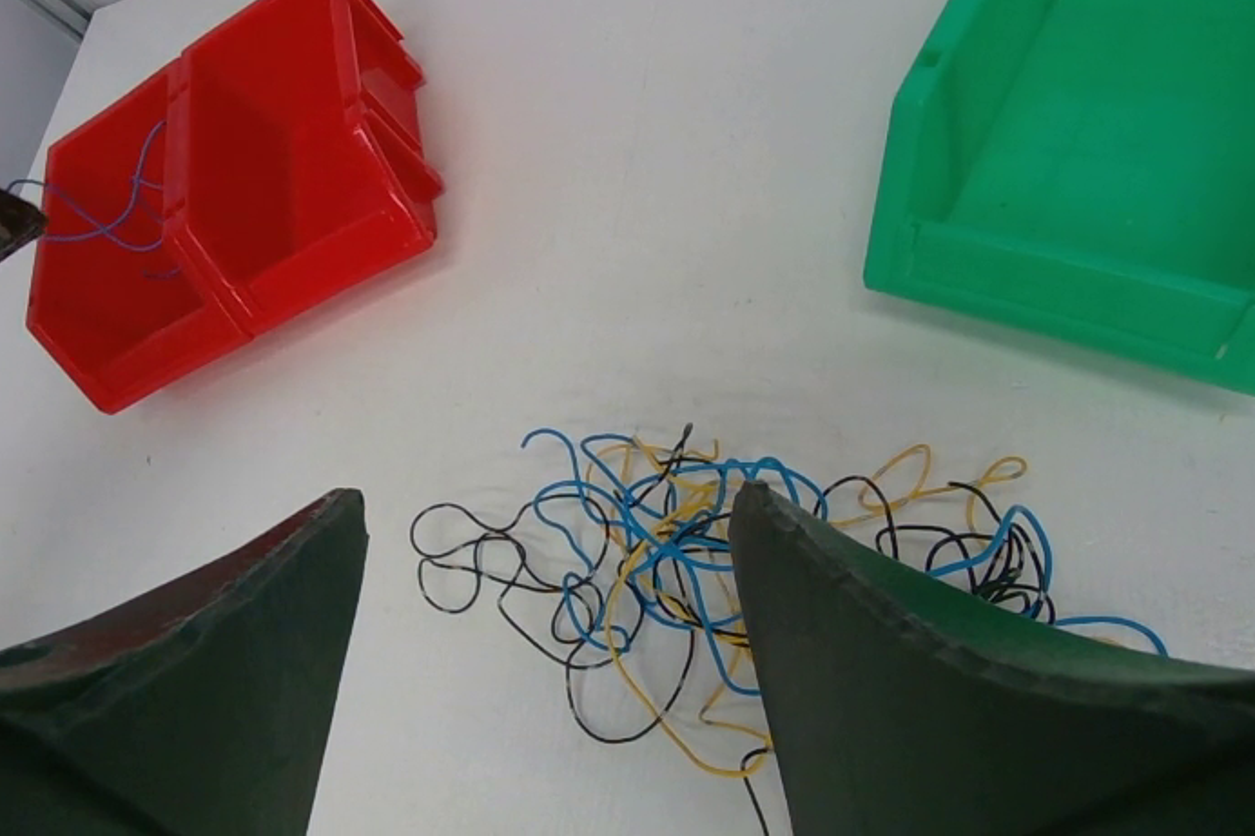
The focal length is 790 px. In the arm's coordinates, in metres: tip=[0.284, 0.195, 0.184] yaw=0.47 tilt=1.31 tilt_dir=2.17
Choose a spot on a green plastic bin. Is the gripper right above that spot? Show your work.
Green plastic bin: at (1099, 209)
Spot straight below the gripper: (761, 612)
Offset right in the image ≈ 0.137 m
Offset up in the image ≈ 0.131 m
Image right, in the arm's axes = (cos(yaw), sin(yaw)) = (cos(0.47), sin(0.47)) = (0.892, 0.453)
Image up, in the arm's axes = (-sin(yaw), cos(yaw)) = (-0.453, 0.892)
Move = offset right * image right + offset up * image up = 0.137 * (0.892, 0.453) + 0.131 * (-0.453, 0.892) = (0.063, 0.179) m
New position = tip + move = (0.284, 0.195) + (0.063, 0.179) = (0.347, 0.374) m
Distance to move = sqrt(0.063^2 + 0.179^2) = 0.190 m
Lined up (within 0.02 m)? 0.190 >= 0.02, so no
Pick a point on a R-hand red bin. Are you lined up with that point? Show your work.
R-hand red bin: at (289, 211)
Spot straight below the gripper: (761, 612)
Offset right in the image ≈ -0.260 m
Offset up in the image ≈ 0.258 m
Image right, in the arm's axes = (cos(yaw), sin(yaw)) = (cos(0.47), sin(0.47)) = (0.892, 0.453)
Image up, in the arm's axes = (-sin(yaw), cos(yaw)) = (-0.453, 0.892)
Move = offset right * image right + offset up * image up = -0.260 * (0.892, 0.453) + 0.258 * (-0.453, 0.892) = (-0.349, 0.112) m
New position = tip + move = (0.284, 0.195) + (-0.349, 0.112) = (-0.065, 0.307) m
Distance to move = sqrt((-0.349)^2 + 0.112^2) = 0.367 m
Lined up (within 0.02 m)? 0.367 >= 0.02, so no
